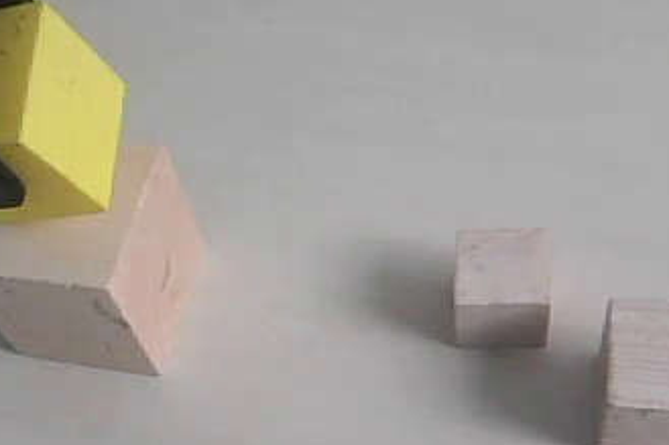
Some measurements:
Q1. Not the pixel distance, the real one: how far is the large cube at (82, 277) from the small cube at (501, 285)? Give it in mm. Reply in plain English.
A1. The estimated distance from the small cube at (501, 285) to the large cube at (82, 277) is 180 millimetres.

Q2. I'm about to grab the small cube at (501, 285). How wide is it? Give it in mm. Reply in plain English.
A2. Edge to edge, the small cube at (501, 285) spans 40 millimetres.

